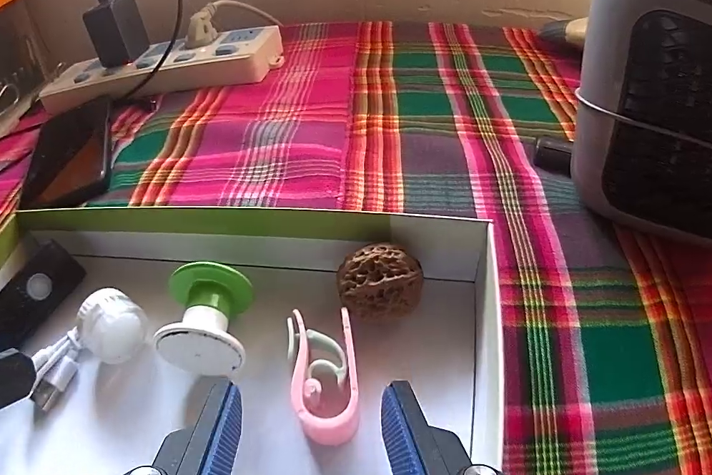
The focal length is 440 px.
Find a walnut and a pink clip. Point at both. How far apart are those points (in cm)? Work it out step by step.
Walnut: pixel (379, 278), depth ~ 15.4 cm
Pink clip: pixel (328, 430), depth ~ 13.0 cm
Difference across the image ~ 5.1 cm
Depth difference = 15.4 - 13.0 = 2.4 cm
Distance = sqrt(difference across the image**2 + depth difference**2) = sqrt(5.1**2 + 2.4**2) = 5.6 cm
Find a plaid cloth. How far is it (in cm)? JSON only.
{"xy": [633, 350], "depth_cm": 14.2}
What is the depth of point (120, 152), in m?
0.29
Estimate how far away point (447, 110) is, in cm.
26.7
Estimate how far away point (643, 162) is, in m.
0.14
